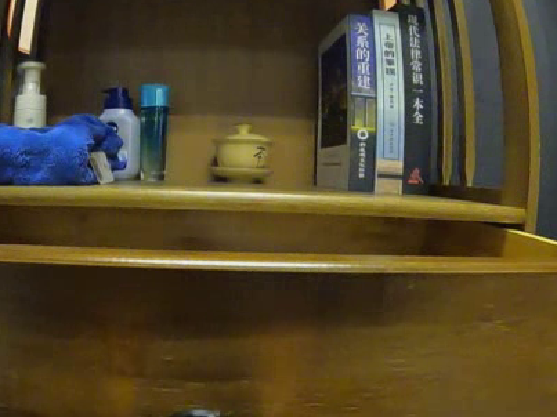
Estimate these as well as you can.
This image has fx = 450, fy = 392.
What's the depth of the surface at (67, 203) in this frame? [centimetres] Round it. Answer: 31 cm
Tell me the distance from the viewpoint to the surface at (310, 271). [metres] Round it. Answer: 0.13 m
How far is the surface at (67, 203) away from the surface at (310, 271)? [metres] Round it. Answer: 0.24 m
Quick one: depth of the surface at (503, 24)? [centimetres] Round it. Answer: 37 cm
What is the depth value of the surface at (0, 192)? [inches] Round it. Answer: 12 in
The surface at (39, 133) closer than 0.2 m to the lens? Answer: No
